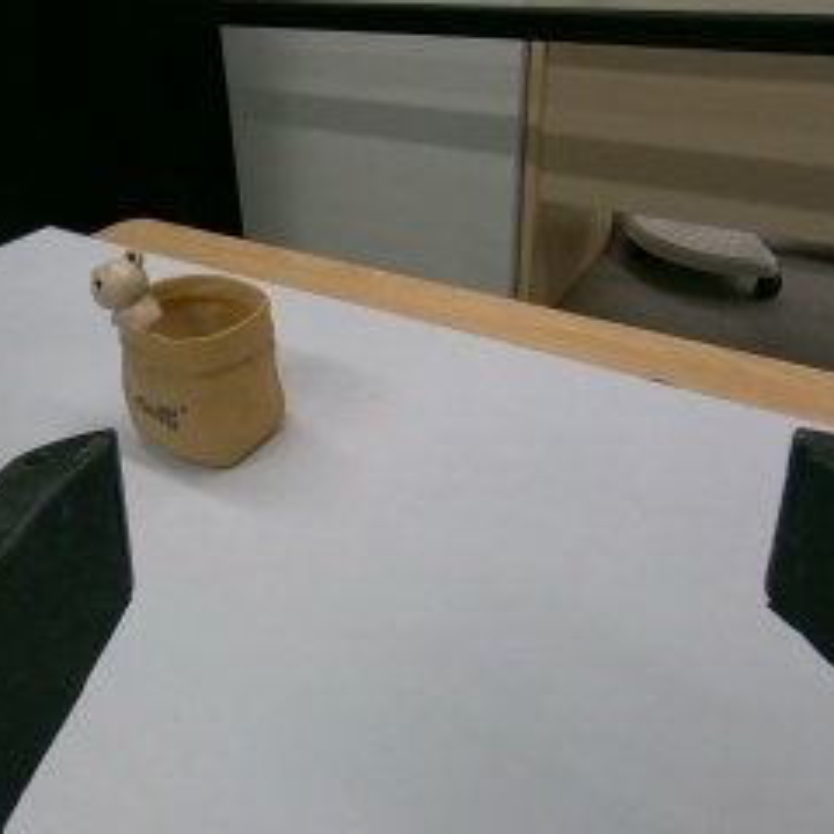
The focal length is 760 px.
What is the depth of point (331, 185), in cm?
169.9
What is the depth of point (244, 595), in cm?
31.6
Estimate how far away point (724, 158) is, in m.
1.33
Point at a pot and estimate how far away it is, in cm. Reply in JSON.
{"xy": [199, 370], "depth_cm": 35.4}
